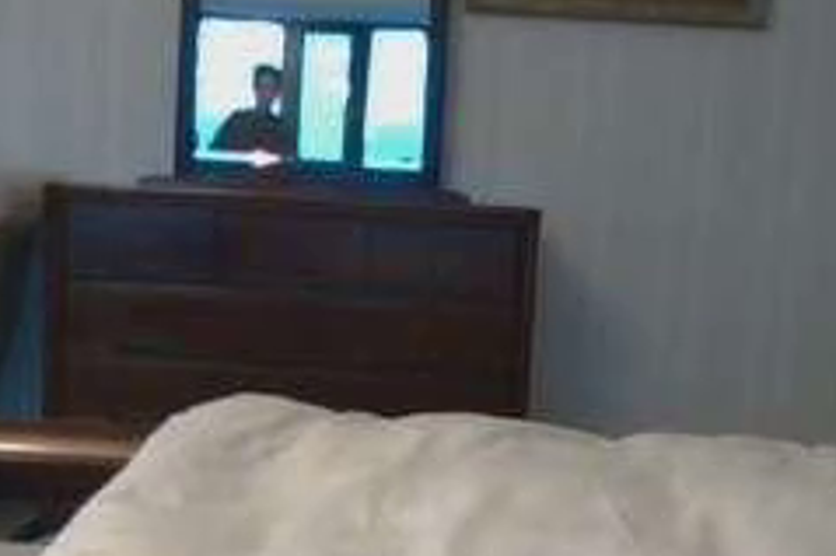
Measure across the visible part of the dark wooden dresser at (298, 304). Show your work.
Real span ≈ 113.2 cm
Edges: (47, 304), (533, 304)
Span in pixels = 533 - 47 = 486 px
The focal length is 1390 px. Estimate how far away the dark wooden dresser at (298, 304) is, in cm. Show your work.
Depth = focal length · real span / span in pixels = 1390 · 113.2 / 486 = 323.8 cm
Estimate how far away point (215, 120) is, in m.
3.633
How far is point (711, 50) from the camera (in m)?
3.678
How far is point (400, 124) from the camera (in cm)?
365.5
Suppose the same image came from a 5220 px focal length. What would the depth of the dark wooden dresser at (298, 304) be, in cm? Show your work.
Depth = focal length · real span / span in pixels = 5220 · 113.2 / 486 = 1215.9 cm
